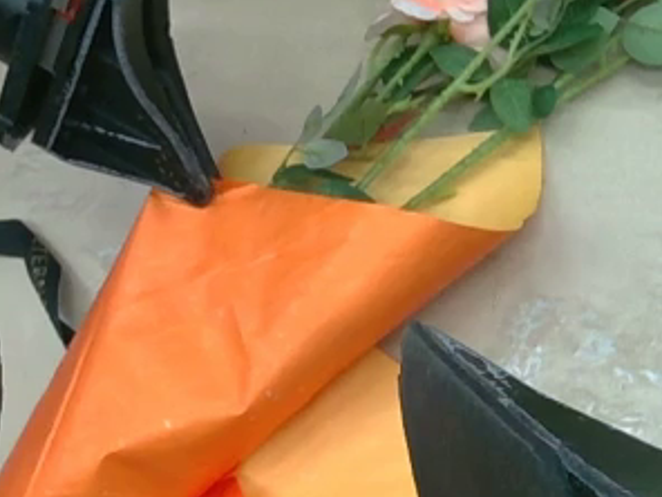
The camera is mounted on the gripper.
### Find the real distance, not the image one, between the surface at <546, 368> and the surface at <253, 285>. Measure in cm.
approx. 13.9 centimetres

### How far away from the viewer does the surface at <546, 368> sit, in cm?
approx. 41.8 centimetres

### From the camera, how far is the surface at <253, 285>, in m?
approx. 0.398 metres

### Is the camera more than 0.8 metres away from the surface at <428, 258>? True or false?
false

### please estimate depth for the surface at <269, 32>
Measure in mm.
approx. 542 millimetres

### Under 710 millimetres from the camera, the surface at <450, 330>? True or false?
true

